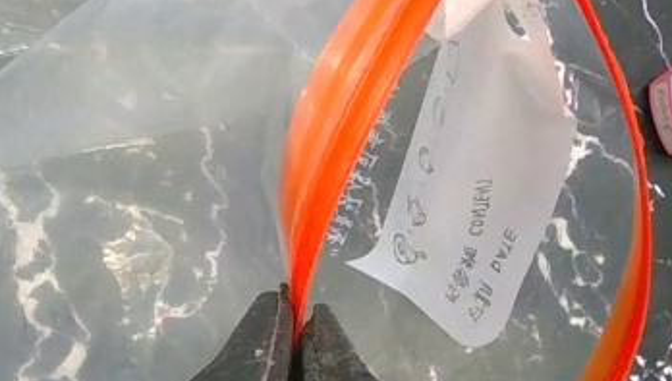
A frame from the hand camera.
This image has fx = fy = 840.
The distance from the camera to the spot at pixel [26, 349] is 29.2 cm.
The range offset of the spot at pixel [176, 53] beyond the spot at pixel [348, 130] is 18.1 cm.
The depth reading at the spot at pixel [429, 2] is 13.8 cm.
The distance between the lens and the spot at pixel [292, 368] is 12.7 cm.
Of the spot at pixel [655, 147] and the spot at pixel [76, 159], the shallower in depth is the spot at pixel [76, 159].
